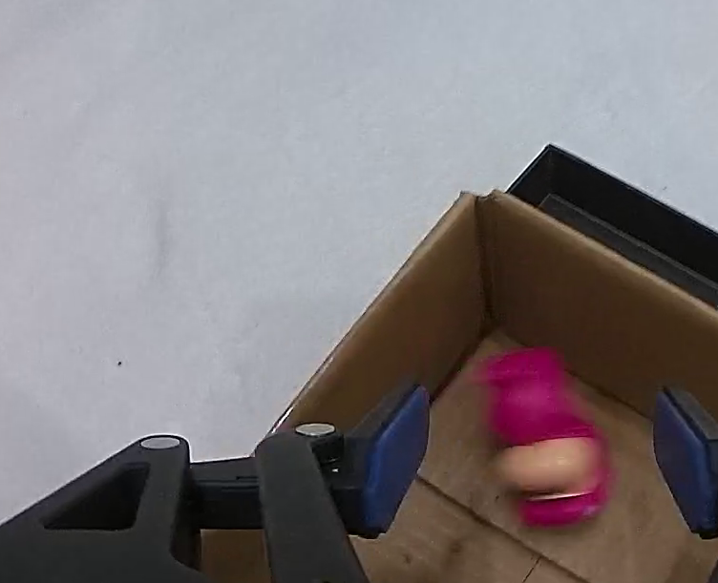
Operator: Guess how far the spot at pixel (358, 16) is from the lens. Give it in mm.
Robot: 423 millimeters or so.
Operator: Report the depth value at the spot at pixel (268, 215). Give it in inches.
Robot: Roughly 14.2 inches from the viewpoint.
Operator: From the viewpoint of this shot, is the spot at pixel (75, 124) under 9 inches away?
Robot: no
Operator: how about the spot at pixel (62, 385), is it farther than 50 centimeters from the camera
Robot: no
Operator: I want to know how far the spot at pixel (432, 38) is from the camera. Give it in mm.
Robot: 404 millimeters.
